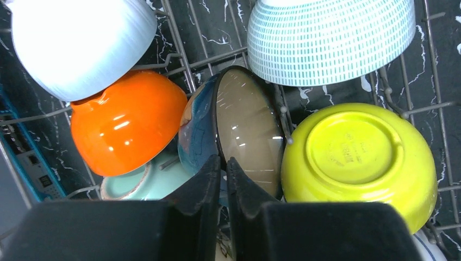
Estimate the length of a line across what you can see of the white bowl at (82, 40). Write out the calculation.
Actual span ≈ 9.9 cm
Edge pixels: (15, 50), (145, 50)
Apparent span = 145 - 15 = 130 px
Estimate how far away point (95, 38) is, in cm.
16.5
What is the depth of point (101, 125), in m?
0.190
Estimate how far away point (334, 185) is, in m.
0.150
